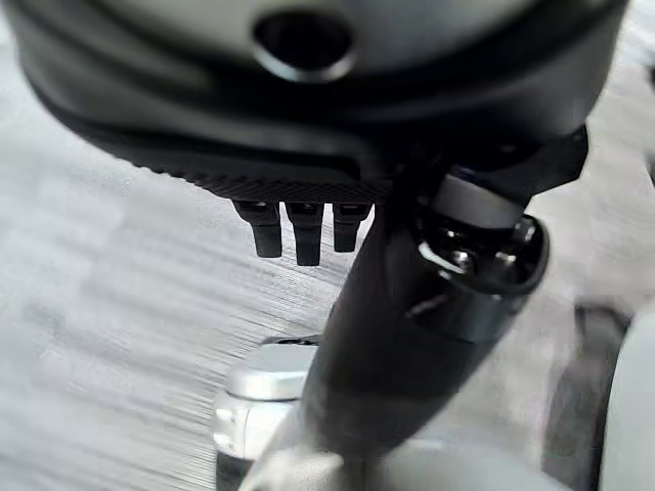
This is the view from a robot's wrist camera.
depth reading for point [489, 385] = 583 millimeters
farther from lens, point [576, 83] or point [24, 331] = Point [24, 331]
range point [576, 83] to point [489, 385] = 637 millimeters
distance from camera to point [175, 188] = 594 millimeters
